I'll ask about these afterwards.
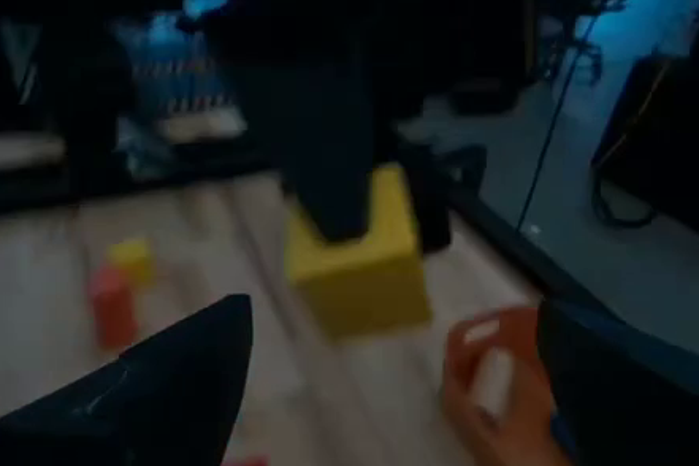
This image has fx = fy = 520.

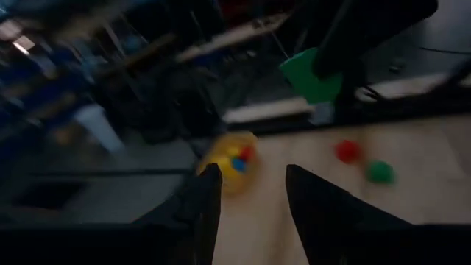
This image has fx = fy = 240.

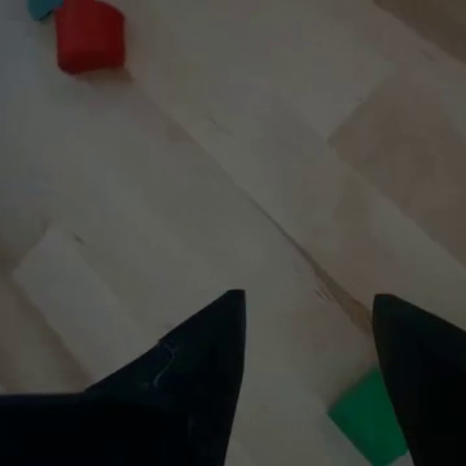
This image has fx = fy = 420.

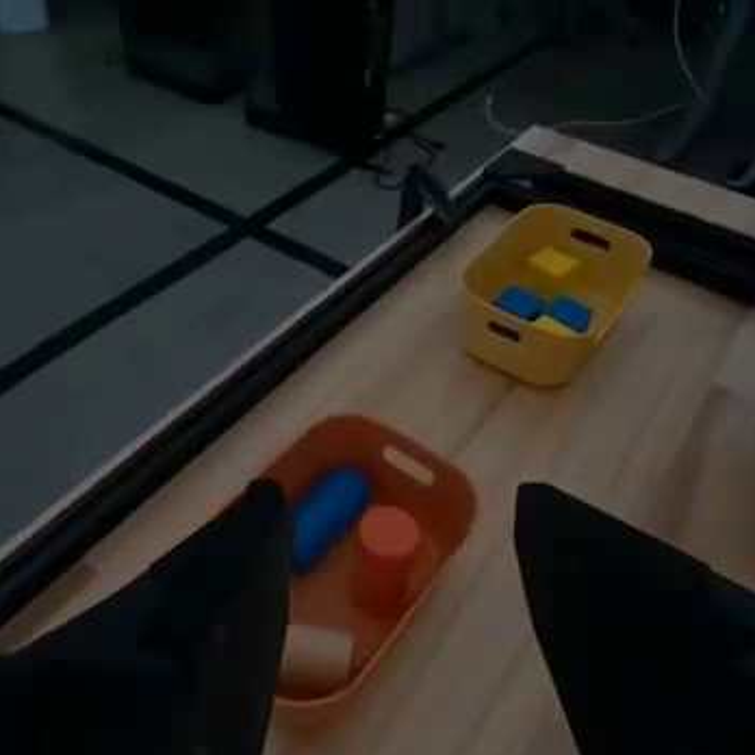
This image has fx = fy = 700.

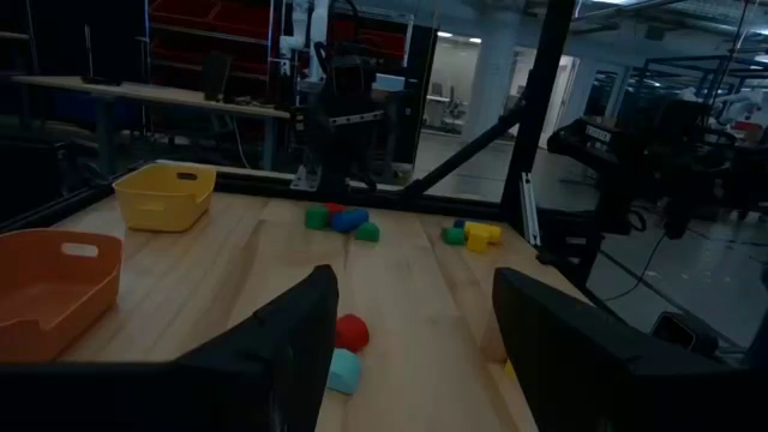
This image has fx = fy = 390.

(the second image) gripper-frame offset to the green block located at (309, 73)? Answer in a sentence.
It's 41 mm to the right, 38 mm up and 78 mm forward.
